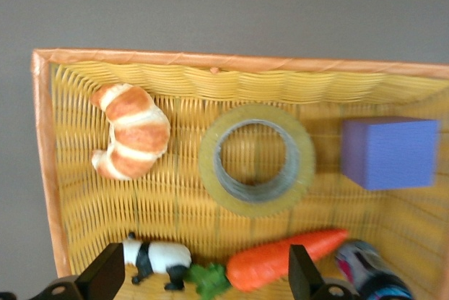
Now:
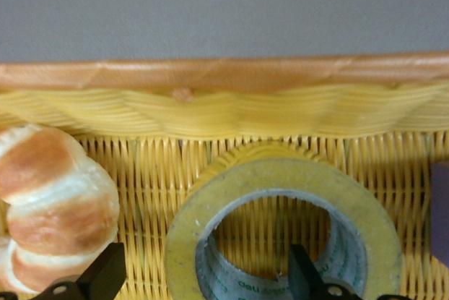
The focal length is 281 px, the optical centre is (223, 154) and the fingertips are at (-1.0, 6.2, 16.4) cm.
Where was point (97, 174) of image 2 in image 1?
[161, 113]
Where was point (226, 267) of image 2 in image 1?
[226, 175]
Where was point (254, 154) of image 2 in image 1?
[246, 107]
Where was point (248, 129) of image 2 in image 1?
[243, 95]
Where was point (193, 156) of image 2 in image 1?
[211, 110]
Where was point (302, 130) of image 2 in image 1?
[273, 97]
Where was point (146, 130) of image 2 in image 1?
[186, 92]
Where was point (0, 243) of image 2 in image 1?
[97, 152]
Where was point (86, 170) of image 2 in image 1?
[156, 110]
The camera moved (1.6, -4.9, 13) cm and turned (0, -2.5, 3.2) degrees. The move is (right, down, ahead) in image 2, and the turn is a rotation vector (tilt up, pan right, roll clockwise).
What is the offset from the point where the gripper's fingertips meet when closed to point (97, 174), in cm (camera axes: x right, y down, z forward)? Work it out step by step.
In image 1: (161, 113)
Lens distortion: small
Corrected for the turn = (161, 113) rotated by (0, 2.5, -3.2) degrees = (172, 117)
Shift in x = 172 − 97 = 75 px
Pixels from centre = 172 − 223 = -51 px
Depth = (focal length × move right − pixels from centre × move ahead) ÷ shift = (281 × 1.6 − (-51) × 13) ÷ 75 = (449.6 − (-663)) ÷ 75 = 1112.6 ÷ 75 = 14.8 cm
Right of the camera = (x − centre x) × depth ÷ focal length = (97 − 223) × 14.8 ÷ 281 = -6.6 cm
Down from the camera = (y − centre y) × depth ÷ focal length = (174 − 154) × 14.8 ÷ 281 = 1.1 cm
Offset = (right, down, depth) − fingertips = (-6.6, 1.1, 14.8) − (-1.0, 6.2, 16.4) = (-5.6, -5.1, -1.6) cm
Between the fingers? no
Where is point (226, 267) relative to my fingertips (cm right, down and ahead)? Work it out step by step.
In image 1: (226, 175)
Lens distortion: small
Corrected for the turn = (226, 175) rotated by (0, 2.5, -3.2) degrees = (239, 174)
Shift in y = 174 − 267 = -93 px
Pixels from centre = 174 − 154 = 20 px
Depth = (focal length × move down − pixels from centre × move ahead) ÷ shift = (281 × (-4.9) − 20 × 13) ÷ (-93) = (-1376.9 − 260) ÷ (-93) = -1636.9 ÷ (-93) = 17.6 cm
Right of the camera = (x − centre x) × depth ÷ focal length = (226 − 223) × 17.6 ÷ 281 = 0.2 cm
Down from the camera = (y − centre y) × depth ÷ focal length = (267 − 154) × 17.6 ÷ 281 = 7.1 cm
Offset = (right, down, depth) − fingertips = (0.2, 7.1, 17.6) − (-1.0, 6.2, 16.4) = (1.2, 0.9, 1.2) cm
Between the fingers? maybe
